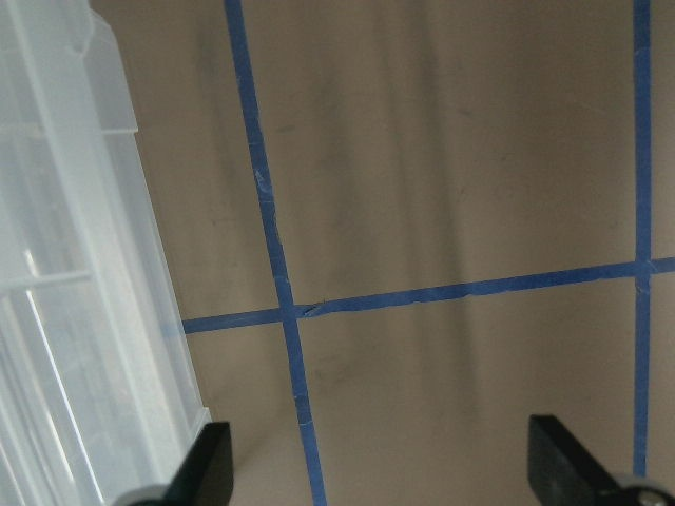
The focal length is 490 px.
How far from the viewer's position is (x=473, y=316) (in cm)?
33.1

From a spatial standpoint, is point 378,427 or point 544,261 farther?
point 378,427

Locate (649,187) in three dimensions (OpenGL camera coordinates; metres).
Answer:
(0.194, 0.040, -0.309)

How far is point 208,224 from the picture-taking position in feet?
1.039

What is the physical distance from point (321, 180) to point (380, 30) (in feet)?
0.315

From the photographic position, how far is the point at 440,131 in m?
0.302

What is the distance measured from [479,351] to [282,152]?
189 millimetres

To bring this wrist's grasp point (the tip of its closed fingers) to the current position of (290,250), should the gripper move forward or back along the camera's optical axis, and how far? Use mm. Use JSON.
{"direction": "forward", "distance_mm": 161}

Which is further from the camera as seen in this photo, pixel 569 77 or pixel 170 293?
pixel 170 293

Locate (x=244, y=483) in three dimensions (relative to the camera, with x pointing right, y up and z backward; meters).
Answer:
(-0.074, -0.174, -0.363)

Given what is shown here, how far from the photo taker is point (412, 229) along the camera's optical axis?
0.317m

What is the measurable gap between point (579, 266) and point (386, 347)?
0.139m

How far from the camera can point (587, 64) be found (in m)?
0.292

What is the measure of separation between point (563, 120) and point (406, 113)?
0.097 m

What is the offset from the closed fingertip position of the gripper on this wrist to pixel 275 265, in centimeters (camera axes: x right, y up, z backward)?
(-5.6, 5.0, -16.4)

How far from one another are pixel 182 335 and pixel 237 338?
0.123 feet

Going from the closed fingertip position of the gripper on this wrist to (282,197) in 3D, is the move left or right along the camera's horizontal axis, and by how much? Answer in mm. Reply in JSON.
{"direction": "left", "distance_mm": 50}

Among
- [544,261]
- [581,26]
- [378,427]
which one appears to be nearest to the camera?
[581,26]

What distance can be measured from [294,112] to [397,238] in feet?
0.337

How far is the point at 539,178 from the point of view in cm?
30.9

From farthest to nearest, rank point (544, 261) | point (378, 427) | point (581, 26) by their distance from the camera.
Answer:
point (378, 427), point (544, 261), point (581, 26)

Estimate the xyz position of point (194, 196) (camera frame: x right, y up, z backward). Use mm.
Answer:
(-96, 34, -312)

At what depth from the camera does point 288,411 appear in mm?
349

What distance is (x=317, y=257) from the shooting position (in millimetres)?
322

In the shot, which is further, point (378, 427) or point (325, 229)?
point (378, 427)

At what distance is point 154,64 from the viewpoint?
0.964 ft

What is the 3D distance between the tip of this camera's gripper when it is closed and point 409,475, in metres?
0.232
